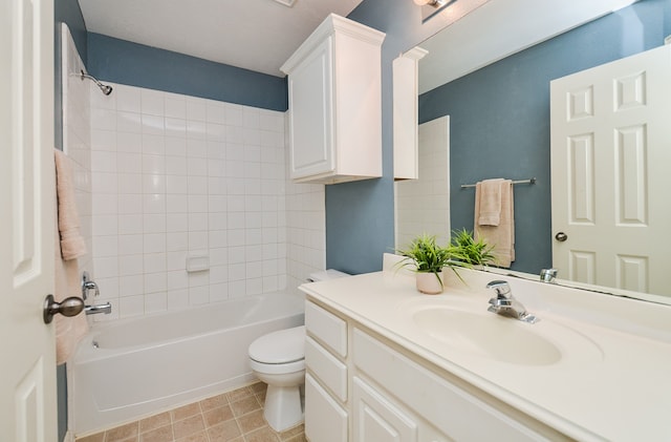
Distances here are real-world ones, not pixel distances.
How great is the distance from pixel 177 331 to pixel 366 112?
2.19 meters

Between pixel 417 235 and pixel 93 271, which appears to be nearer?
pixel 417 235

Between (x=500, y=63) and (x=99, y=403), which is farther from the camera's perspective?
(x=99, y=403)

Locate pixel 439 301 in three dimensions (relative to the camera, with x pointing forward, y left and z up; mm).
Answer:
(1122, -405, -314)

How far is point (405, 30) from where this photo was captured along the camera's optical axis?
1.54m

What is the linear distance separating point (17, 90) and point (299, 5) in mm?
1731

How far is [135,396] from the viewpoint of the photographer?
66.4 inches

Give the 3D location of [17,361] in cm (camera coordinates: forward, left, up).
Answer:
(52, 57, -25)

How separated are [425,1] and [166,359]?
240 cm

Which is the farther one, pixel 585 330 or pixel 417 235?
pixel 417 235

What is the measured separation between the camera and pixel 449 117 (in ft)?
4.43

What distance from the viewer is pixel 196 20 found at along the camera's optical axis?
1.97 meters

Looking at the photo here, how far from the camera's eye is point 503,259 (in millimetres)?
1156

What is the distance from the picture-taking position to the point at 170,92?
2342 mm

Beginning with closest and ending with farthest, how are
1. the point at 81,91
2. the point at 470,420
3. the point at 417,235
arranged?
the point at 470,420, the point at 417,235, the point at 81,91

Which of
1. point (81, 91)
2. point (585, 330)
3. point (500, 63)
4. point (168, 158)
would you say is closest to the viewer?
point (585, 330)

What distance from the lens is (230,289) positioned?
261 centimetres

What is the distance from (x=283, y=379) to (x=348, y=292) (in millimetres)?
682

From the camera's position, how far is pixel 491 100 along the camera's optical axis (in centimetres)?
119

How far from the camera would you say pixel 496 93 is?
1168 millimetres

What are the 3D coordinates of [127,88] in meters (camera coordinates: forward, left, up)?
(2.19, 1.57, 1.00)

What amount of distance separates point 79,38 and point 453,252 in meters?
2.55

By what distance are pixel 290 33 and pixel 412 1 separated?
0.98 meters
